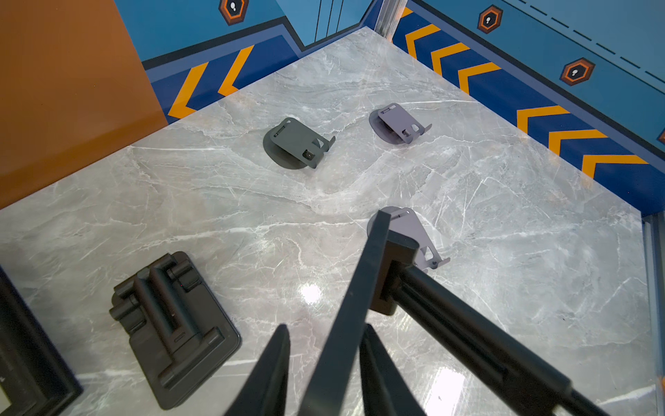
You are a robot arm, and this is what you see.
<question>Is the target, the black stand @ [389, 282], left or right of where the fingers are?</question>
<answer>Right</answer>
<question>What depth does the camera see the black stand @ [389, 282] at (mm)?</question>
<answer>About 145 millimeters</answer>
